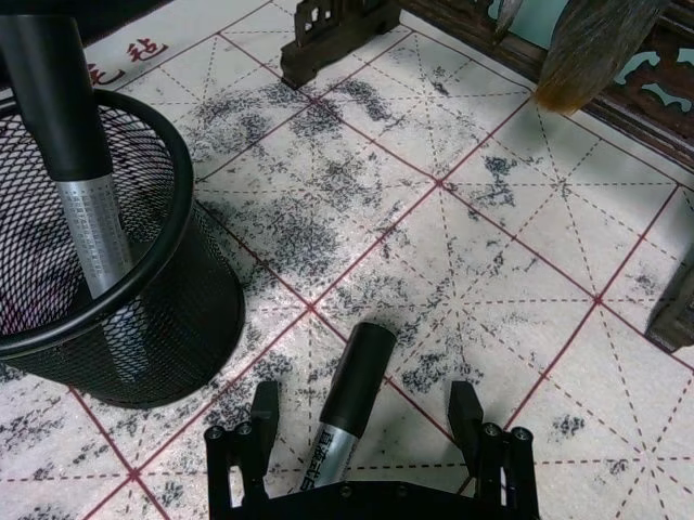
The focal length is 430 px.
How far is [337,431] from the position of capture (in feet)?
0.539

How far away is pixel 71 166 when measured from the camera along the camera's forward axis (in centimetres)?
12.6

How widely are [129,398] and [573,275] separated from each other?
0.209m

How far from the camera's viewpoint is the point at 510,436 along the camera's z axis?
0.134 metres

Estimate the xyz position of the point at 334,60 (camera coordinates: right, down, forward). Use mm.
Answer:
(-6, -133, 282)

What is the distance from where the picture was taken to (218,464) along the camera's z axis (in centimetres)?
12.6

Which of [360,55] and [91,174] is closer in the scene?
[91,174]

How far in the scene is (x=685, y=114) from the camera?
17.3 cm

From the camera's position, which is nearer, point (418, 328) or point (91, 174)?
point (91, 174)

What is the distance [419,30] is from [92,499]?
32.8 cm

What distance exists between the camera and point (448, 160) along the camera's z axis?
9.67 inches

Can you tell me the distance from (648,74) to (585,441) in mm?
155

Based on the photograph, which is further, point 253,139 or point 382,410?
point 253,139

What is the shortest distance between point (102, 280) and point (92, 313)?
1.88 inches

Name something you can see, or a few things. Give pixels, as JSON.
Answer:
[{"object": "black mesh pen holder", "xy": [163, 314]}, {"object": "water-based marker", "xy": [344, 403]}]

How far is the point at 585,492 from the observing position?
0.554ft

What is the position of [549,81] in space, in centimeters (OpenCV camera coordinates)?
(8.5, -7.4, 17.5)

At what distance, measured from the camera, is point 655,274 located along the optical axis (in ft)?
0.702
